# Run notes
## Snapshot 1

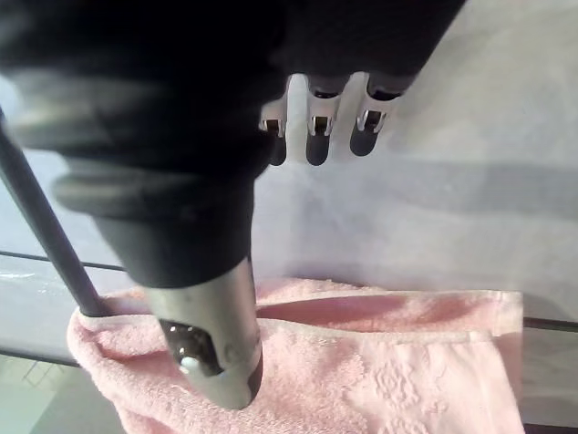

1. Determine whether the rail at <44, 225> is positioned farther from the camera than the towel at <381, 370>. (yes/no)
no
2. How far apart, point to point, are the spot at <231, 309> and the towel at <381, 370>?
20.7 centimeters
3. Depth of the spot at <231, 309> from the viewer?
7.4 centimeters
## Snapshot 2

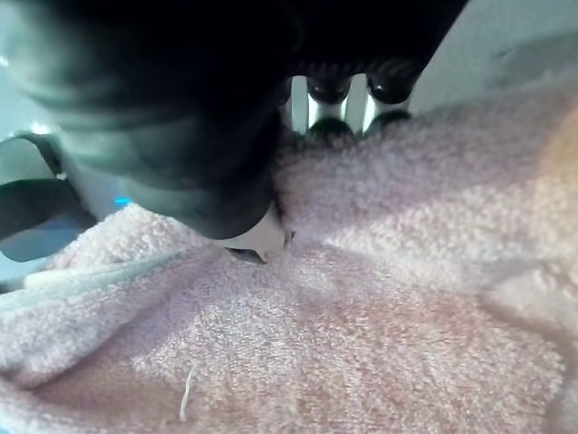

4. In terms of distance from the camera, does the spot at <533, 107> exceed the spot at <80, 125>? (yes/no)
yes
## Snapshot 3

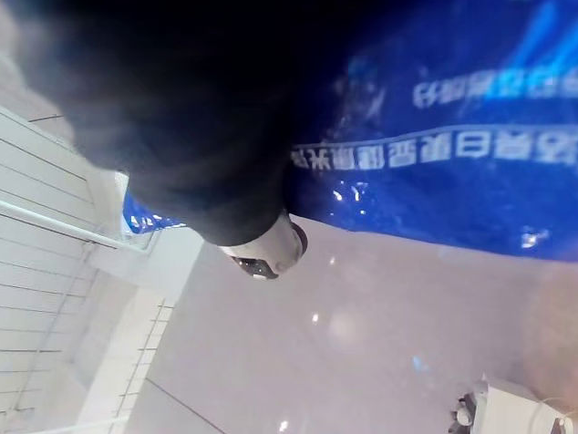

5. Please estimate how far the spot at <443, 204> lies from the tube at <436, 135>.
1.8 centimeters
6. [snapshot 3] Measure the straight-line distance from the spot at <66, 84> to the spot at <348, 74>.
5.6 centimeters
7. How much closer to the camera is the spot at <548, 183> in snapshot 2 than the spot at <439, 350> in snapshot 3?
89.5 centimeters
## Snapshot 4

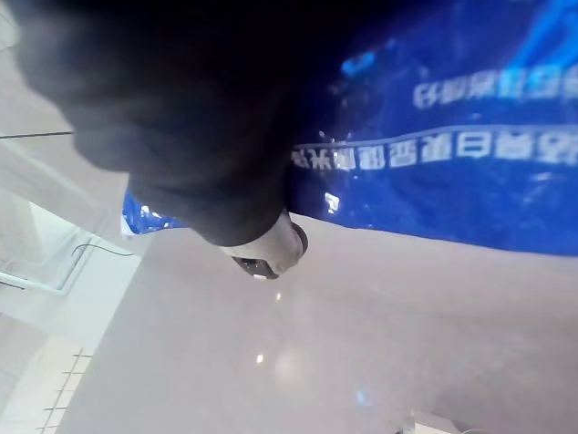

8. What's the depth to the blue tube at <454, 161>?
7.3 centimeters
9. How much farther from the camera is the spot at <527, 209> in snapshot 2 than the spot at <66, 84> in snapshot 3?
9.5 centimeters
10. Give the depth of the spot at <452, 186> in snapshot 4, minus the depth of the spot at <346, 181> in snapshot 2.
-2.2 centimeters
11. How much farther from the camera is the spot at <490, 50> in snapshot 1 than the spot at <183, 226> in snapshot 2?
3.0 centimeters
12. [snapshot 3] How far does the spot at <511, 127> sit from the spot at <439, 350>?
118.5 centimeters
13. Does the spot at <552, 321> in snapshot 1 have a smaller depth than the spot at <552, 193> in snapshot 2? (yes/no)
no
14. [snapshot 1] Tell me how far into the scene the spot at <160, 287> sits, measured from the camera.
6.5 centimeters
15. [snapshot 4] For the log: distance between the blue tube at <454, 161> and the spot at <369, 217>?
2.6 centimeters
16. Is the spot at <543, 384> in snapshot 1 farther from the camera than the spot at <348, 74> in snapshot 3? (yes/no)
yes
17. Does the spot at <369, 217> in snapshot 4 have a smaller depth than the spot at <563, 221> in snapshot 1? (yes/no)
yes
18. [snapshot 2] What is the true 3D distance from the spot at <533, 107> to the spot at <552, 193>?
3.2 centimeters
